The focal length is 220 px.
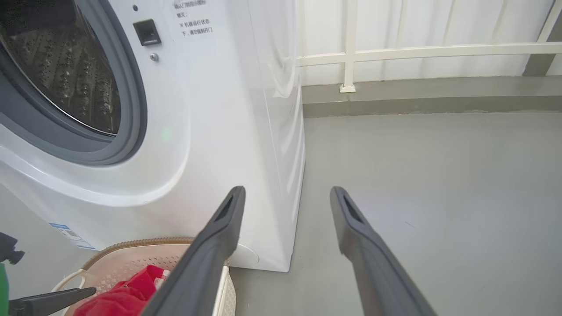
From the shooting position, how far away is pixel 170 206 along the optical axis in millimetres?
340

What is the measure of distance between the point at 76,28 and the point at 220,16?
555 millimetres

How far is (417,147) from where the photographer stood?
0.70 metres

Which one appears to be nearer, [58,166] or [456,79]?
[58,166]

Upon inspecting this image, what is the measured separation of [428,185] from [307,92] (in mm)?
636

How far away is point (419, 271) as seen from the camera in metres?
0.41

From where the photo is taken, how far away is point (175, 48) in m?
0.19

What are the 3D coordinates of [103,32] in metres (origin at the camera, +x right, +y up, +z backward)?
(-0.173, 0.124, -0.208)

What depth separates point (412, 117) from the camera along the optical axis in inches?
33.30

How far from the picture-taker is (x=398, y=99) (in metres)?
0.87

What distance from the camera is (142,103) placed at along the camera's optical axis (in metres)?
0.26

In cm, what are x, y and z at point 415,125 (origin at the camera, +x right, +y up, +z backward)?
(51.9, 11.9, -80.6)

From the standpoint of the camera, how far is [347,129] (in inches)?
33.26

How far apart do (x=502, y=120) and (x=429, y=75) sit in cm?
35.4

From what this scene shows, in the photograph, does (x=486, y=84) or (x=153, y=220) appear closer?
(x=153, y=220)

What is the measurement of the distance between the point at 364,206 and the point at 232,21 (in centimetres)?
51.9

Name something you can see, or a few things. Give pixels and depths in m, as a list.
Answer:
- clothes (127, 294): 0.334 m
- basket (132, 245): 0.401 m
- washing machine (210, 110): 0.221 m
- white railing (395, 52): 0.847 m

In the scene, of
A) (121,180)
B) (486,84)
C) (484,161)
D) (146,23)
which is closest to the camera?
(146,23)
